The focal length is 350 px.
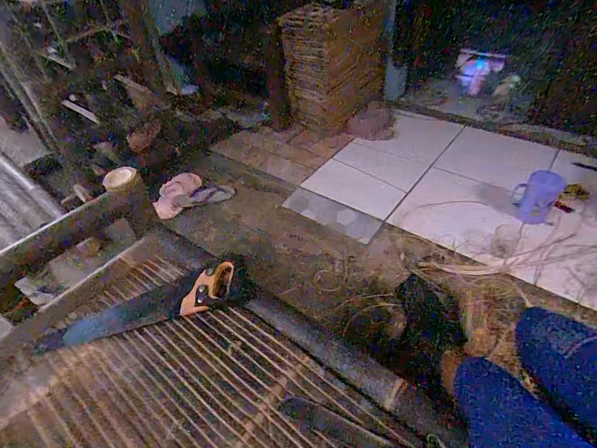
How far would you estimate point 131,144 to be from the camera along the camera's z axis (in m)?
1.232

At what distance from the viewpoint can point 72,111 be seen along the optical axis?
3.664 ft

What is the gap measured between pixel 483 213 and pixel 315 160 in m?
0.641

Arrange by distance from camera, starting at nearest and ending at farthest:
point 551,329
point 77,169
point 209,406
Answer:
point 209,406 → point 551,329 → point 77,169

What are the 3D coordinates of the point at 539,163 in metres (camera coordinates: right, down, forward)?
(0.810, -0.202, 1.177)

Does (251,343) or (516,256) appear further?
(516,256)

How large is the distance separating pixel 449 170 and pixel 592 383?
729 millimetres

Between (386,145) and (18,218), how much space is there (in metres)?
1.413

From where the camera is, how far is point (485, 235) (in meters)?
1.080

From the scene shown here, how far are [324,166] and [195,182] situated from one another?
500 mm

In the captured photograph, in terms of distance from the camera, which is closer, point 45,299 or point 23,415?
point 23,415

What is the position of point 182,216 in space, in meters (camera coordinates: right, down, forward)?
(-0.438, -0.028, 1.334)

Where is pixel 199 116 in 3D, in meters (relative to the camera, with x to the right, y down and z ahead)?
(-0.330, -0.357, 1.177)

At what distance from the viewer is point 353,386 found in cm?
59.0

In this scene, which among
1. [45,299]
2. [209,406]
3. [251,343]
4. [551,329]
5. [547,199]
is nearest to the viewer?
[209,406]

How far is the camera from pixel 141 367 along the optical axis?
0.638 meters

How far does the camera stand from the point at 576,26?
1.571 feet

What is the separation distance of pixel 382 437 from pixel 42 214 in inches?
56.23

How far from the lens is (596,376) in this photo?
799mm

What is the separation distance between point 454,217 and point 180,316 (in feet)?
2.908

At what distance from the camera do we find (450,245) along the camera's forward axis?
1076mm

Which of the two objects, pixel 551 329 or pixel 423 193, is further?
pixel 423 193

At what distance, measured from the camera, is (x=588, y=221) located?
1067 millimetres
